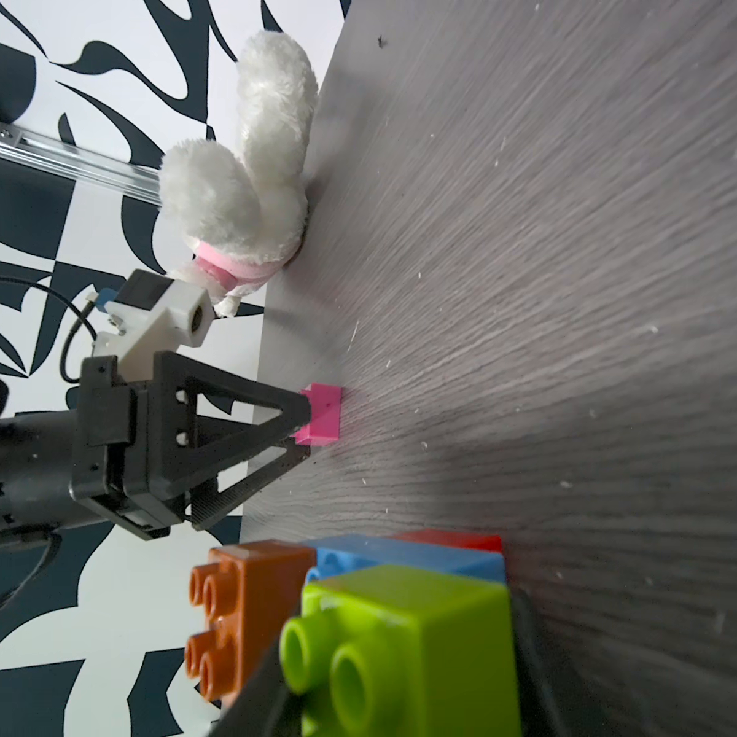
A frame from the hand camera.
The Euclidean distance from the gripper fingertips to the orange brick at (244, 612) is 41mm.
